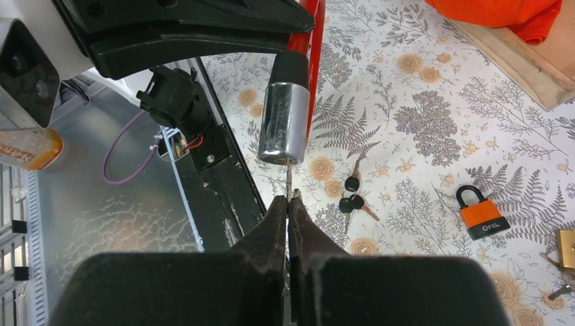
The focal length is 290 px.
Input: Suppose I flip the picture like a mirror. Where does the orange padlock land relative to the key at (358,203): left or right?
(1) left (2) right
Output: 1
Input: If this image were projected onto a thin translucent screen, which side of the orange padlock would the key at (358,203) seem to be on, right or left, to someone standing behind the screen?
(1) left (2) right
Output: 2
